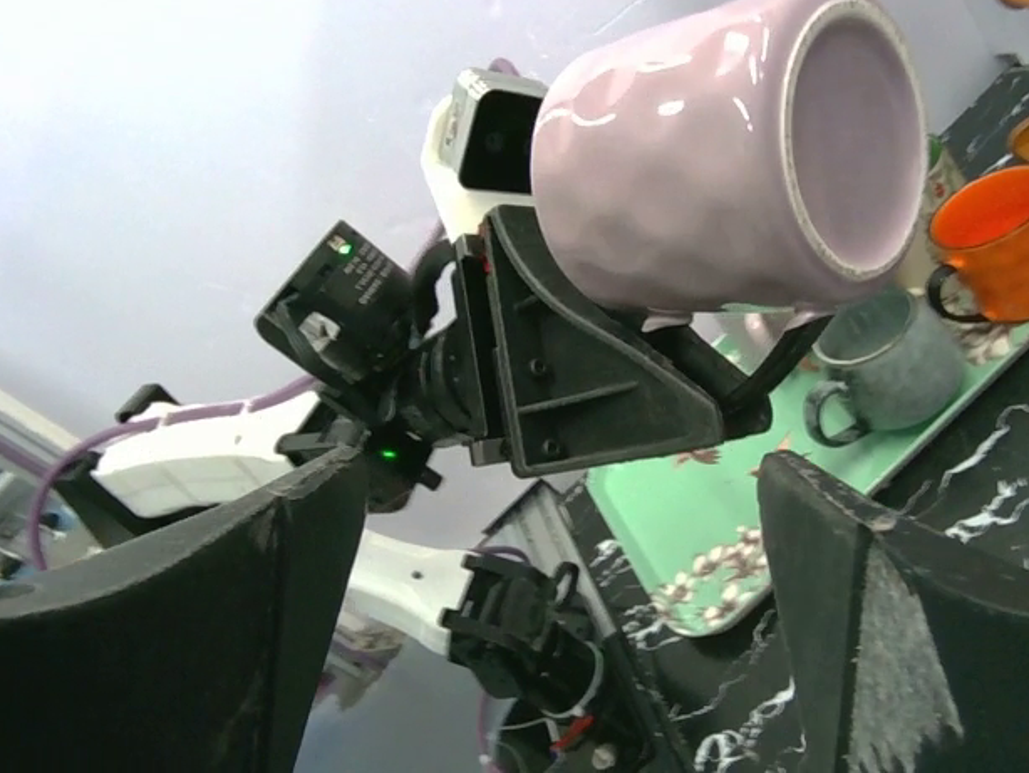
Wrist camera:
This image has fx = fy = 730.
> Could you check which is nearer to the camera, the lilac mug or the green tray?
lilac mug
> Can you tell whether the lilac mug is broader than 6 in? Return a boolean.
false
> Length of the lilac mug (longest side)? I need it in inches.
4.4
